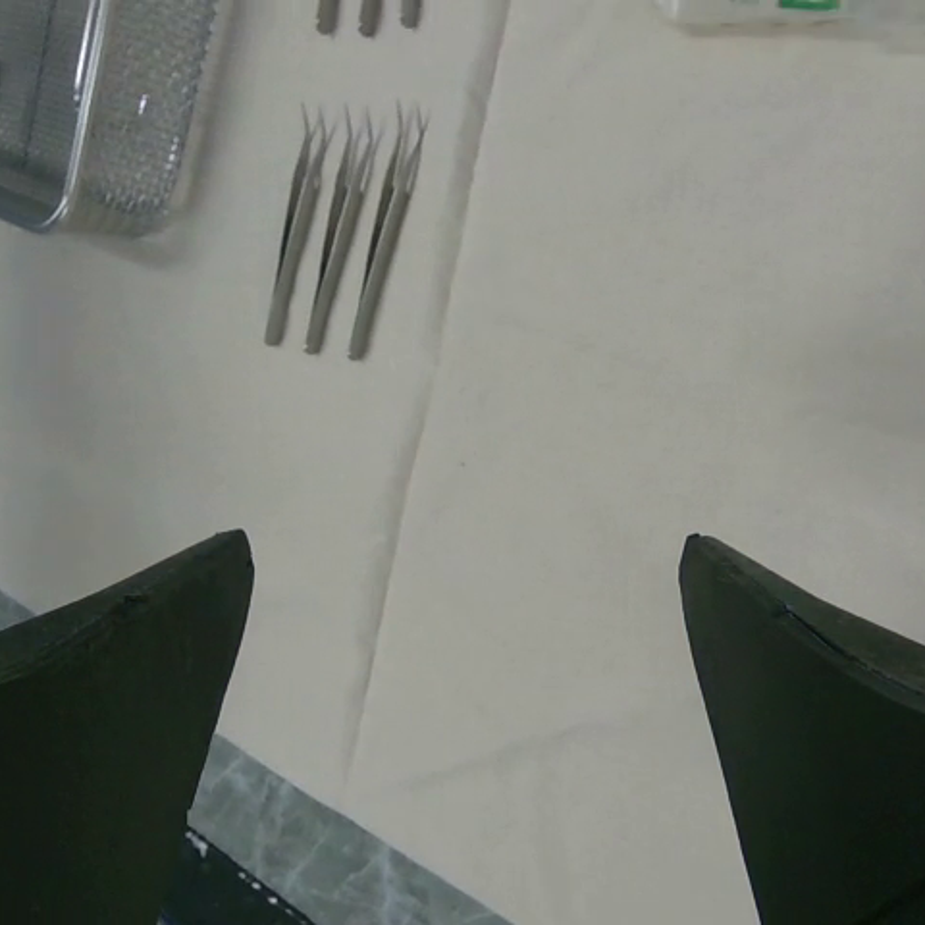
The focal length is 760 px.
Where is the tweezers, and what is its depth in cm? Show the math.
Pixel: (309, 172)
Edge pixels: (280, 343), (318, 119)
Size in the image = sqrt((318 - 280)^2 + (343 - 119)^2) = 227 px
Actual size ≈ 11.3 cm
Distance = focal length * actual size / size in the image = 760 * 11.3 / 227 = 37.8 cm
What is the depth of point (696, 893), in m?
0.300
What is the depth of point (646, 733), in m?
0.308
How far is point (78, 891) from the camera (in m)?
0.089
